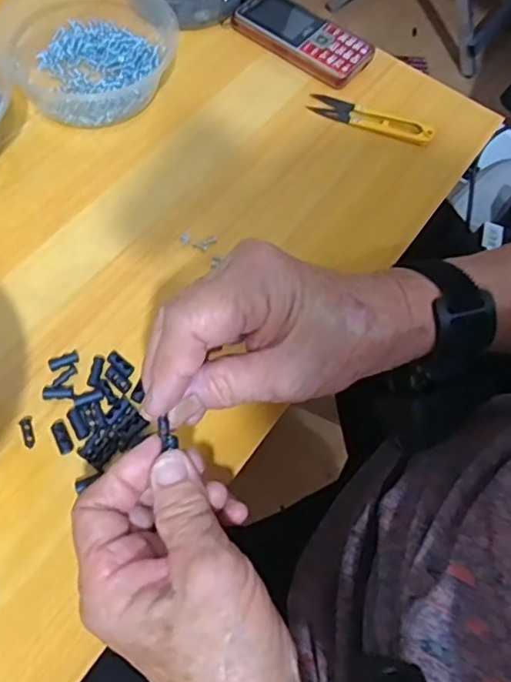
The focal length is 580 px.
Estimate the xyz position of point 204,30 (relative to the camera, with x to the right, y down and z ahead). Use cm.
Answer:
(-4.9, -29.5, 50.4)

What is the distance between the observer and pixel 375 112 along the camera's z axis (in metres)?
0.487

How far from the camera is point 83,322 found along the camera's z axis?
0.383m

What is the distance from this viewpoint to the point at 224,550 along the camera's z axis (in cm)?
26.0

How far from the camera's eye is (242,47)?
505 millimetres

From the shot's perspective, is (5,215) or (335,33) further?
(335,33)

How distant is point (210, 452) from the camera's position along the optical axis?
0.366 m

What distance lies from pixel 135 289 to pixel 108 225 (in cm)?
5.7

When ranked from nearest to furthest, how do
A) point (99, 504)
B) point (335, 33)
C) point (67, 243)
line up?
point (99, 504)
point (67, 243)
point (335, 33)

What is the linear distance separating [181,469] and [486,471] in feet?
0.600

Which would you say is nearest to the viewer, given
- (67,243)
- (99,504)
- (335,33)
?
(99,504)

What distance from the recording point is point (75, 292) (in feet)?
1.280

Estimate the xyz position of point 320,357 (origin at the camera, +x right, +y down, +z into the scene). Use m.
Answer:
(0.028, 0.004, 0.271)

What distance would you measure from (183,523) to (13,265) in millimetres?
228

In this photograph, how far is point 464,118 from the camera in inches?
19.49

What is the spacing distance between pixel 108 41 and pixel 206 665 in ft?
1.505

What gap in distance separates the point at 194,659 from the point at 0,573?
138 mm

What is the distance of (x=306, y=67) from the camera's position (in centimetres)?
49.5

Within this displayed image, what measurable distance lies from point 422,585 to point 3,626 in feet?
0.714

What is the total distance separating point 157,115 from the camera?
458 millimetres

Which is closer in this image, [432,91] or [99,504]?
[99,504]

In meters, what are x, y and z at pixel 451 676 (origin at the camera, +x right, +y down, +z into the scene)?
(0.086, 0.147, 0.298)
